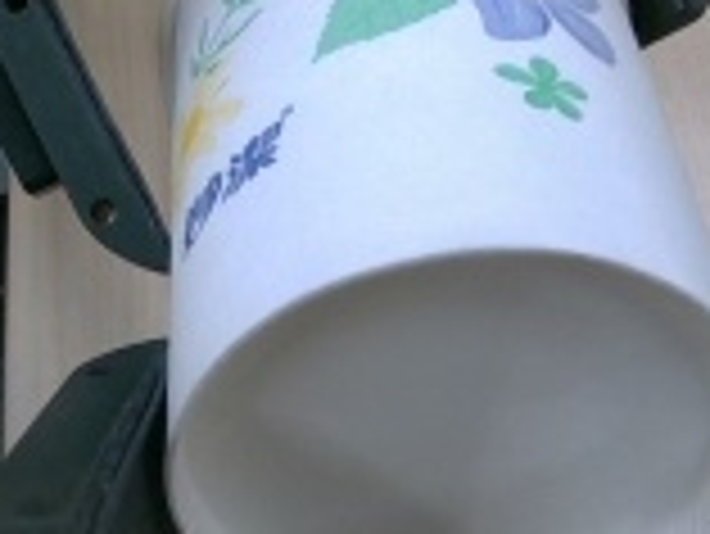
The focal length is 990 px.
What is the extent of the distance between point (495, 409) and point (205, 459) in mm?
21

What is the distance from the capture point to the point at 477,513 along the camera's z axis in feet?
0.25

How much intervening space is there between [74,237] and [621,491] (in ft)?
0.60

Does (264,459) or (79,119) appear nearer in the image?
(264,459)

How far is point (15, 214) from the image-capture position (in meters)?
0.24

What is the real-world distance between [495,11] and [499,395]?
0.106 feet

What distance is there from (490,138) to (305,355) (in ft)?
0.07

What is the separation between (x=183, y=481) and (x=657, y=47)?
187mm

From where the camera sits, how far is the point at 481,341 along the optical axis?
2.69 inches

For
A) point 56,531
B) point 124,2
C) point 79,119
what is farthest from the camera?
point 124,2

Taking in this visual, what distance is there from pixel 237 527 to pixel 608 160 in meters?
0.04

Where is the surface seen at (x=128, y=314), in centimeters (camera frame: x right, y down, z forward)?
(-5.1, 1.1, 22.3)

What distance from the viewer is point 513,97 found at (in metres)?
0.07

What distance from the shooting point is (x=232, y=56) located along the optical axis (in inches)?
3.55

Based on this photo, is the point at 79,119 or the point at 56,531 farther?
the point at 79,119

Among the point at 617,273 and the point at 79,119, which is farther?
the point at 79,119

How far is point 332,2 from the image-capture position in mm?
87

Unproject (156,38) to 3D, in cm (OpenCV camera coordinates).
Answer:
(-5.2, -5.9, 26.3)

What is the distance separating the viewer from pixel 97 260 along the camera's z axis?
0.23m

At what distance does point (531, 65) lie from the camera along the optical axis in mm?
78

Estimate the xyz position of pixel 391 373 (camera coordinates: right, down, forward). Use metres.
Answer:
(0.003, 0.008, 0.069)

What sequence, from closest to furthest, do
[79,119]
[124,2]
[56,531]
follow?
1. [56,531]
2. [79,119]
3. [124,2]

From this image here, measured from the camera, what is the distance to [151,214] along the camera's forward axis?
12.0 centimetres
